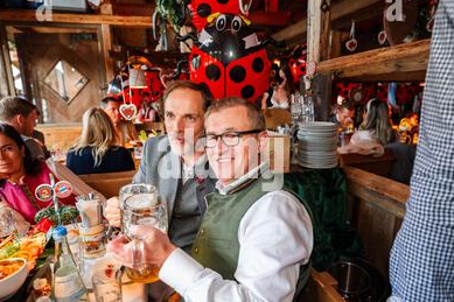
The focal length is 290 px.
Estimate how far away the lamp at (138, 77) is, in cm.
441.8
